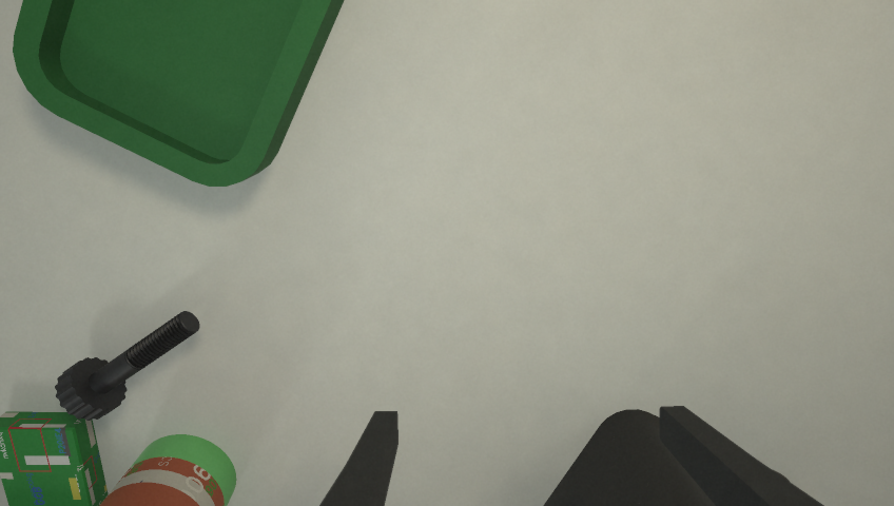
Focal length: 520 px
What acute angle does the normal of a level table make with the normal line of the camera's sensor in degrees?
18°
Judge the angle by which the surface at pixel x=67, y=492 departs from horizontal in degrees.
0°
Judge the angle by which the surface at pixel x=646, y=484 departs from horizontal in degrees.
90°
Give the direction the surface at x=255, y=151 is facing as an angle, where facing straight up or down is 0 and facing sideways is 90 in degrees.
0°
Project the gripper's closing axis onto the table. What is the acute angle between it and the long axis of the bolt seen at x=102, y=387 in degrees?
32°
